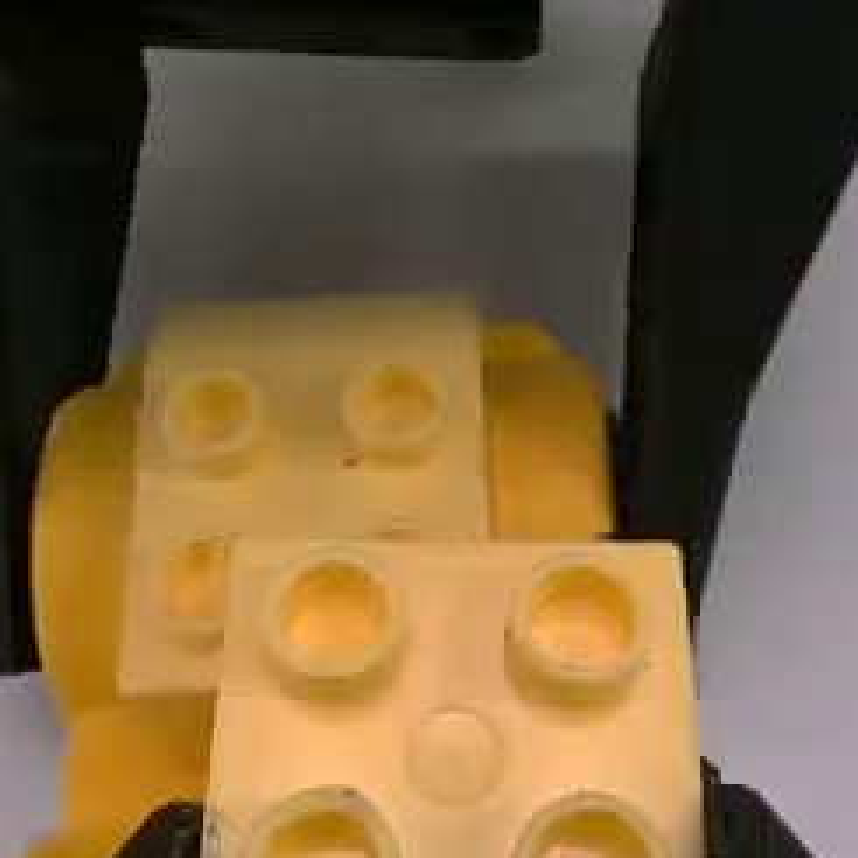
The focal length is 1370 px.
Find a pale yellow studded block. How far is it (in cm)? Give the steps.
Pixel: (306, 414)
Endpoints: (134, 497), (488, 497)
Size in the image = 488 - 134 = 354 px
Actual size ~ 3.1 cm
Distance = focal length * actual size / size in the image = 1370 * 3.1 / 354 = 12.0 cm
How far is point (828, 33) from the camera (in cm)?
10.8
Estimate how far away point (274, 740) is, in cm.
8.9
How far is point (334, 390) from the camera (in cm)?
12.2
